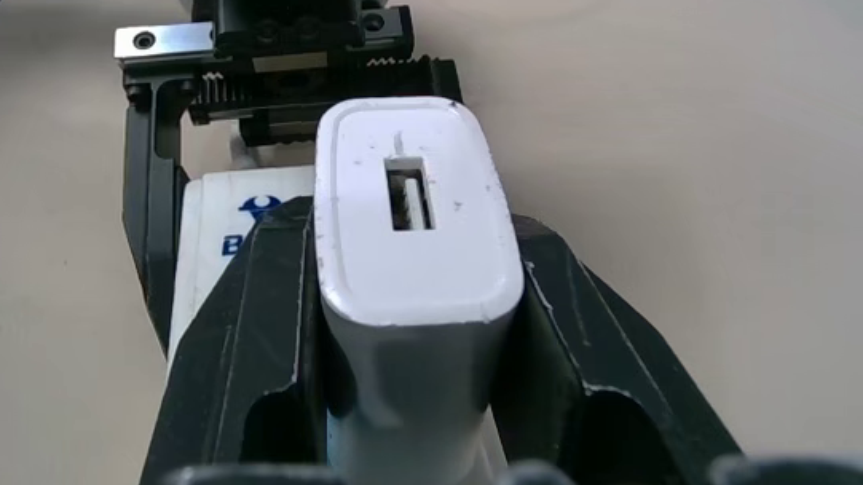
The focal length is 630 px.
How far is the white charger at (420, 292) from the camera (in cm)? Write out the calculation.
Physical size: about 2.2 cm
Edges: (323, 299), (522, 286)
Size in the image = sqrt((522 - 323)^2 + (299 - 286)^2) = 199 px
Distance from the camera = focal length * physical size / size in the image = 630 * 2.2 / 199 = 7.0 cm
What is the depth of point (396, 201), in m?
0.080
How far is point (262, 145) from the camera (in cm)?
19.9
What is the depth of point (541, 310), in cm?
6.7
